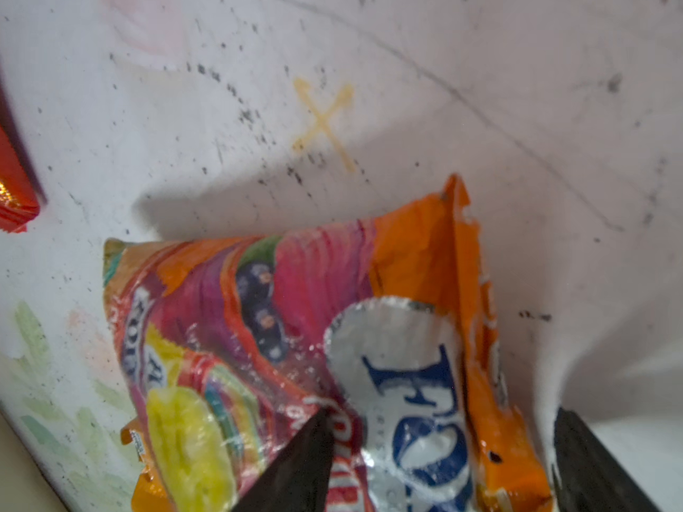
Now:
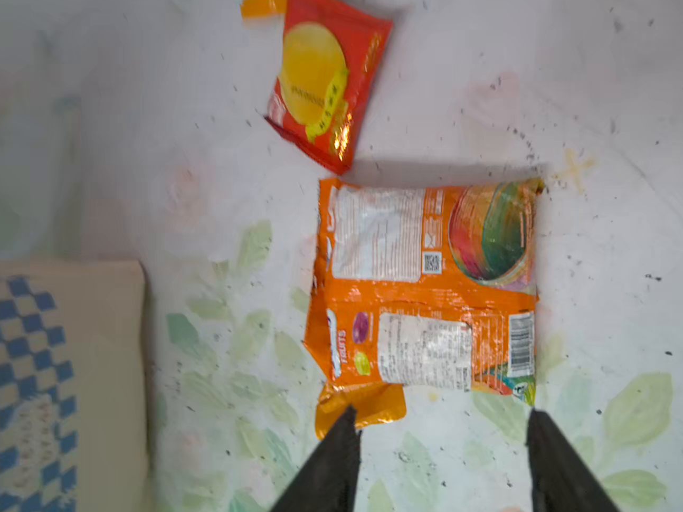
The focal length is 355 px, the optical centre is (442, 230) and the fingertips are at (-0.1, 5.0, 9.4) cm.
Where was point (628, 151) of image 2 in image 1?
[408, 43]
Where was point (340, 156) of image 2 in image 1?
[6, 200]
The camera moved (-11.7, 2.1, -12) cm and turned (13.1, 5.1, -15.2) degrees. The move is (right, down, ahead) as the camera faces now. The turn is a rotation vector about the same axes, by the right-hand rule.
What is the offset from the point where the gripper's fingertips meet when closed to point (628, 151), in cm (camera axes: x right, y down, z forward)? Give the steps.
Same point in image 1: (408, 43)
Lens distortion: small
Without the rotation = (408, 43) rotated by (-13.1, -5.1, 15.2) degrees = (417, 129)
Disparity in x = 417 - 628 = -211 px
Pixels from centre = 417 - 442 = -25 px
Depth = (focal length * move right - pixels from centre * move ahead) / disparity = (355 * (-11.7) - (-25) * (-12)) / (-211) = (-4153.5 - 300) / (-211) = -4453.5 / (-211) = 21.1 cm
Right of the camera ~ 11.1 cm
Down from the camera ~ -4.4 cm
Offset = (right, down, depth) - fingertips = (11.1, -4.4, 21.1) - (-0.1, 5.0, 9.4) = (11.2, -9.4, 11.7) cm
Between the fingers? no
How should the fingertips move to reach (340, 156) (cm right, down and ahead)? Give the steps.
Same point in image 1: (6, 200)
Lens distortion: small
Without the rotation = (6, 200) rotated by (-13.1, -5.1, 15.2) degrees = (-51, 153)
Disparity in x = -51 - 340 = -391 px
Pixels from centre = -51 - 442 = -493 px
Depth = (focal length * move right - pixels from centre * move ahead) / disparity = (355 * (-11.7) - (-493) * (-12)) / (-391) = (-4153.5 - 5916) / (-391) = -10069.5 / (-391) = 25.8 cm
Right of the camera ~ -7.4 cm
Down from the camera ~ -5.0 cm
Offset = (right, down, depth) - fingertips = (-7.4, -5.0, 25.8) - (-0.1, 5.0, 9.4) = (-7.3, -10.0, 16.4) cm
Between the fingers? no
